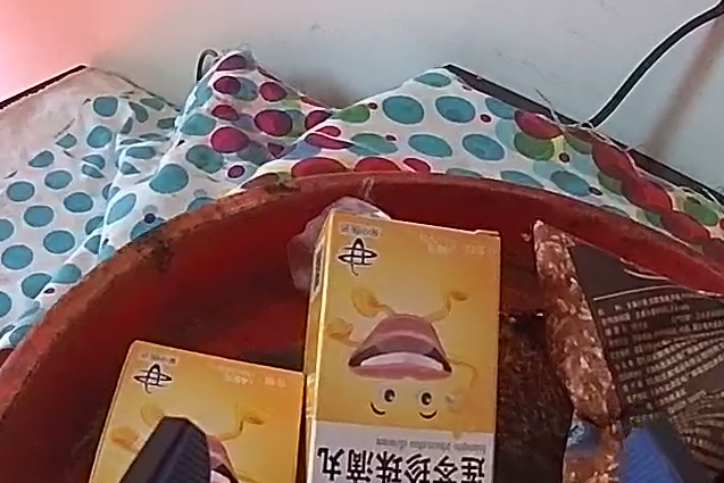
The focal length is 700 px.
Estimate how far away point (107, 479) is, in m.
0.152
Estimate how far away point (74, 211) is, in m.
0.478
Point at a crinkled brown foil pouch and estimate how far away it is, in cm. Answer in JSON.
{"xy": [642, 344], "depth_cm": 20.9}
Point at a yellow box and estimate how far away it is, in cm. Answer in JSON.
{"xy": [402, 330], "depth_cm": 18.8}
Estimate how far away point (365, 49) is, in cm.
51.3
